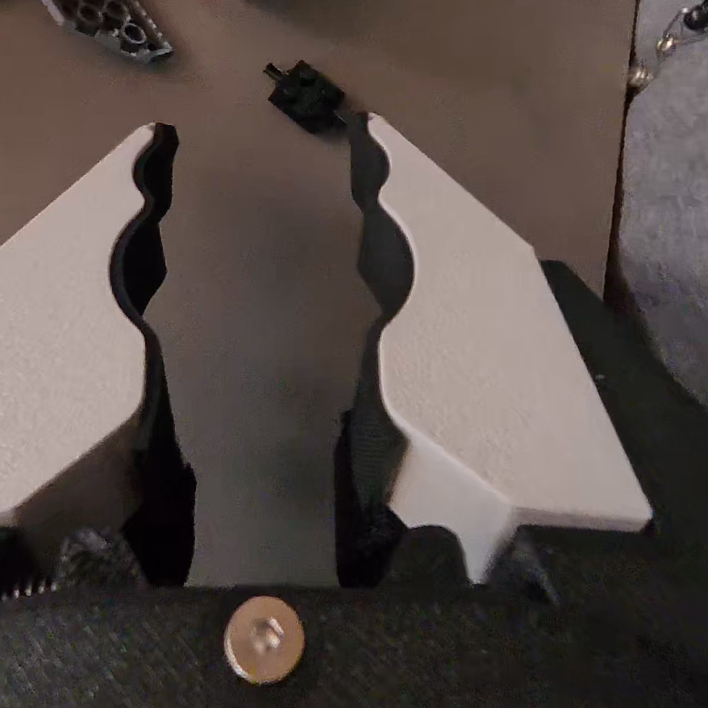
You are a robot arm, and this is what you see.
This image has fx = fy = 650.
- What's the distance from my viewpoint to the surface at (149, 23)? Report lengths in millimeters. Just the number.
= 151
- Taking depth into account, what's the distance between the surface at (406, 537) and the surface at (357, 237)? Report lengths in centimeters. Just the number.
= 11.7
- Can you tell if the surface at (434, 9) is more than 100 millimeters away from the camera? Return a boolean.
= true
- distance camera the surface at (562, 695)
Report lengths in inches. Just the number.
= 2.2
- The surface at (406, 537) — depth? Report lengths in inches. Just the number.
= 2.7
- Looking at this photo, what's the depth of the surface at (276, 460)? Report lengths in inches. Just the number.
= 6.3
